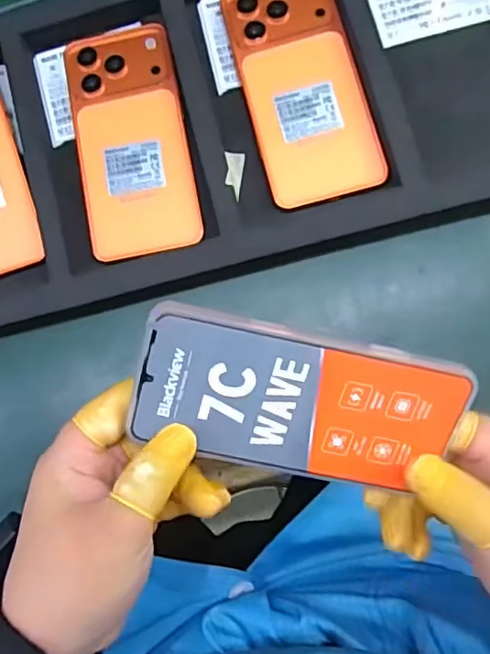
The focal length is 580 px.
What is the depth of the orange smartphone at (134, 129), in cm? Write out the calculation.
Opposite edges: (111, 31), (153, 253)
True size parallel to the image plane ≈ 15.5 cm
Size in the image = √((153 - 111)² + (253 - 31)²) = 226 px
Distance = focal length · true size / size in the image = 580 · 15.5 / 226 = 39.8 cm
